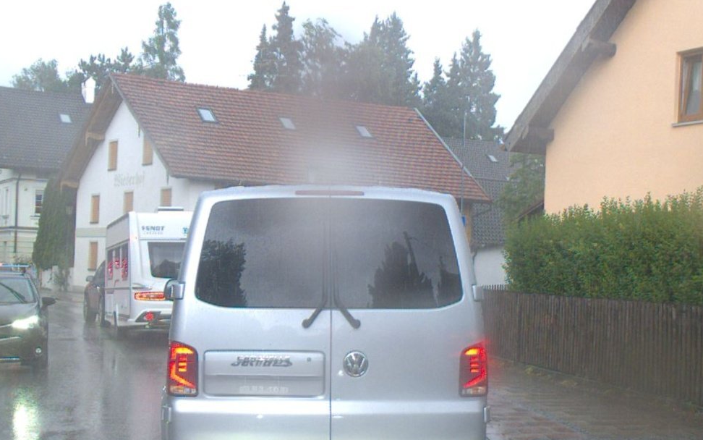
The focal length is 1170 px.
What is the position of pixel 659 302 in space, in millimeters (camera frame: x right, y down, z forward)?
(3471, 896, 13246)

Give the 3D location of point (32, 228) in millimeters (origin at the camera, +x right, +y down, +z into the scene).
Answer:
(-19166, 481, 69752)

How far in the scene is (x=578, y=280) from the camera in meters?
16.0

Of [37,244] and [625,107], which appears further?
[37,244]

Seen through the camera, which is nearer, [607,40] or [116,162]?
[607,40]

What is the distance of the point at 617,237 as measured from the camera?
1468 cm

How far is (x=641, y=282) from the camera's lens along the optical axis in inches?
551

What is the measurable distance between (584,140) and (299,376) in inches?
676

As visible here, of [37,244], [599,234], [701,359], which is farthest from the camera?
[37,244]

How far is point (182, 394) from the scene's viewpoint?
240 inches

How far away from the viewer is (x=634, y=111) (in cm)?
2128

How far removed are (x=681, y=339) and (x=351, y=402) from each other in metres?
7.49

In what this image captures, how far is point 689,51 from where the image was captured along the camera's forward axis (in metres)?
20.2

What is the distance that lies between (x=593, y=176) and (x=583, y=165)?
0.38m

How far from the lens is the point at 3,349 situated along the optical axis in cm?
1769

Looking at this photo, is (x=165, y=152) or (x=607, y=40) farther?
(x=165, y=152)

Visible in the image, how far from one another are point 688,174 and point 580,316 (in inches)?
226

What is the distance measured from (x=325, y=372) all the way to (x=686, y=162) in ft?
49.9

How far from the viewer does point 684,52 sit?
2033 cm

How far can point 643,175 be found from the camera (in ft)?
68.9

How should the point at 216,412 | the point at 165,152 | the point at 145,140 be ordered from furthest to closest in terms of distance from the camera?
the point at 145,140 → the point at 165,152 → the point at 216,412

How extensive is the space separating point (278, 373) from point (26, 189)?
217ft

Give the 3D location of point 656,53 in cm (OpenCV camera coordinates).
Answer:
(537, -279, 2087)
